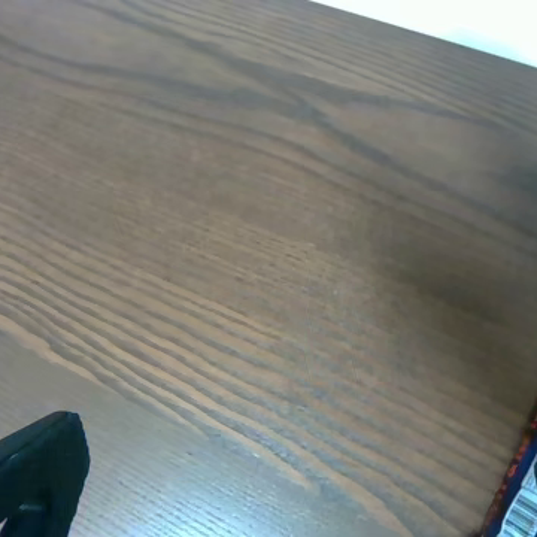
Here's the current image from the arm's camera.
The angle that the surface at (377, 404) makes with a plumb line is 90 deg.
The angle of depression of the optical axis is 69 deg.
